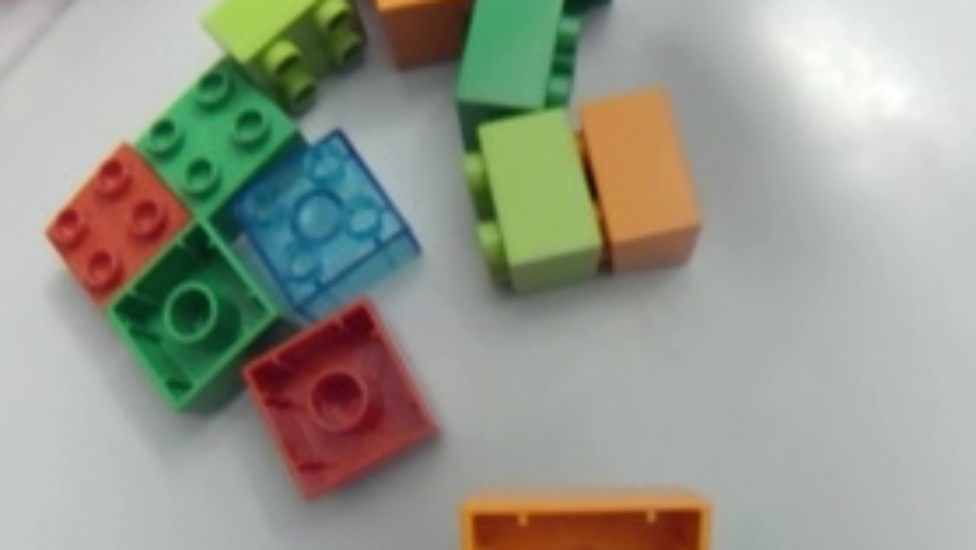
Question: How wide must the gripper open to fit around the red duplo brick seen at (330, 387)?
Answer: around 3.2 cm

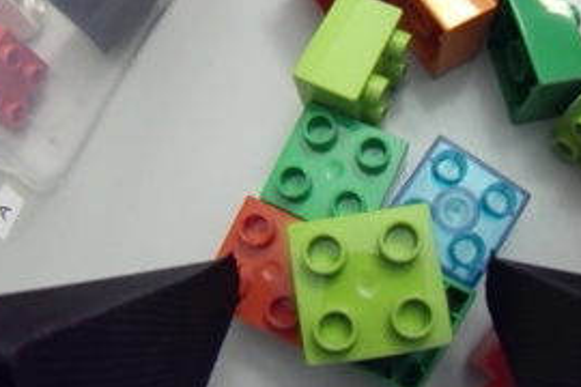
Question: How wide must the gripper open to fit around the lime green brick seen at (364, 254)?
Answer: around 3.0 cm

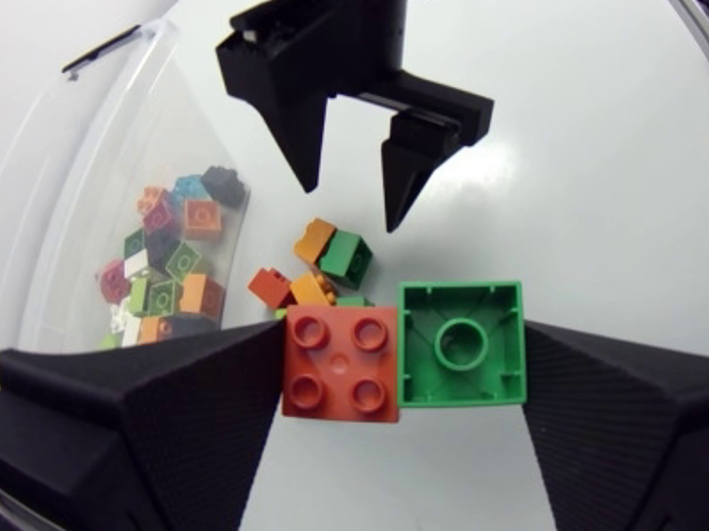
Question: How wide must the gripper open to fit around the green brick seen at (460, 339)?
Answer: around 3.1 cm

